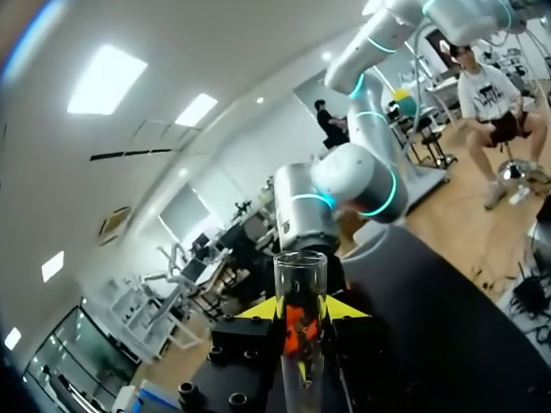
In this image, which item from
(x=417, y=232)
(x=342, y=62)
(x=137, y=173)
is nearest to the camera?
(x=342, y=62)

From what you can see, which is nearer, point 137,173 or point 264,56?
point 264,56

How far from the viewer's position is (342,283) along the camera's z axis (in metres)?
0.260

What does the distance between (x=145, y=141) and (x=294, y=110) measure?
351.3 centimetres

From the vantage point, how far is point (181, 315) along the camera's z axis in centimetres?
417.0

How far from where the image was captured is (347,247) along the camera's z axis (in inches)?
81.58

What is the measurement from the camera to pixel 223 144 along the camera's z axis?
498.3 centimetres

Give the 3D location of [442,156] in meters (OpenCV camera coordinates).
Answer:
(1.965, -0.656, 1.844)

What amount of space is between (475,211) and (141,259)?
6.226 m

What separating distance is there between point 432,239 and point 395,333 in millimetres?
1408

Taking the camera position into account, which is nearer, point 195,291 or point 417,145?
point 195,291

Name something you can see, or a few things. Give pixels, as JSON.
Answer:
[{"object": "clear test tube", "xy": [301, 357]}]

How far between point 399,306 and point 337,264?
0.221 metres

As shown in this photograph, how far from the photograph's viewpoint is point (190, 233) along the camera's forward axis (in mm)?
5669

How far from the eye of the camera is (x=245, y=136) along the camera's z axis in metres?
4.891

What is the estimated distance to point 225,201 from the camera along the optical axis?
5340mm

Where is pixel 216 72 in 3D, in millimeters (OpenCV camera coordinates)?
(-801, -1728, 2195)

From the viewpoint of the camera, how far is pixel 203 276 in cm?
211.1
